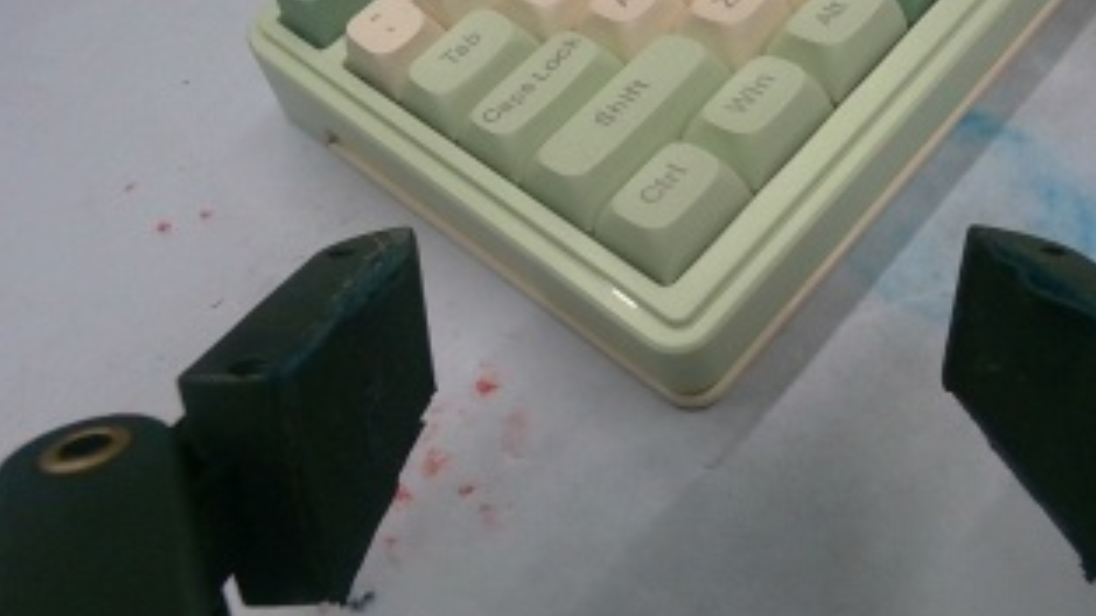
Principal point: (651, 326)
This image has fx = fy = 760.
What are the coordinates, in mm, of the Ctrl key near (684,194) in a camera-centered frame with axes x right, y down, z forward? (5, -22, 125)
